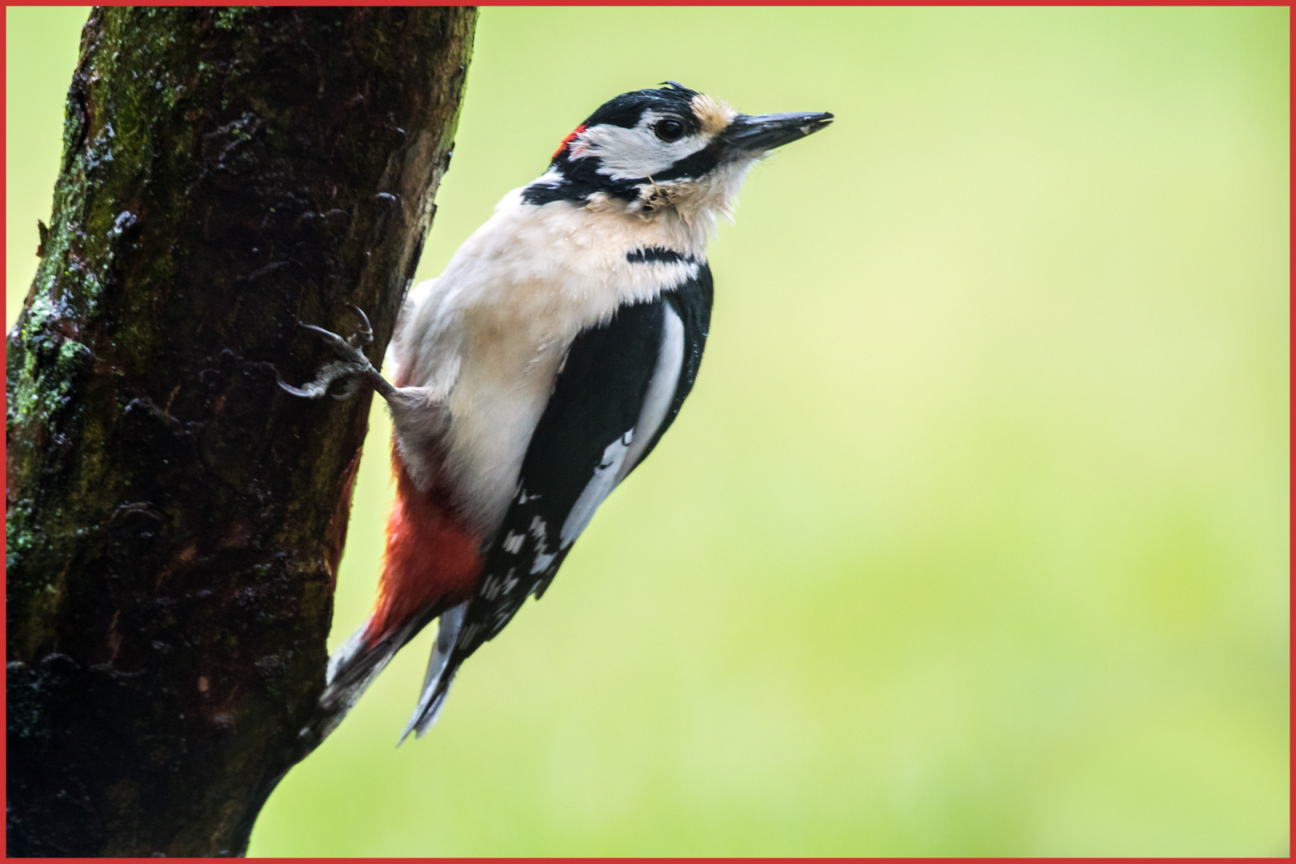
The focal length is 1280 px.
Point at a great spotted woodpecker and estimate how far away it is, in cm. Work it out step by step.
Location: (545, 372)
Endpoints: (327, 730), (700, 98)
Span in pixels = √((700 - 327)² + (730 - 98)²) = 734 px
Physical span ≈ 18.5 cm
Depth = focal length · physical span / span in pixels = 1280 · 18.5 / 734 = 32.3 cm
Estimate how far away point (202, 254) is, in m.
0.25
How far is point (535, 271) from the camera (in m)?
0.31
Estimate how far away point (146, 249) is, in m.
0.25
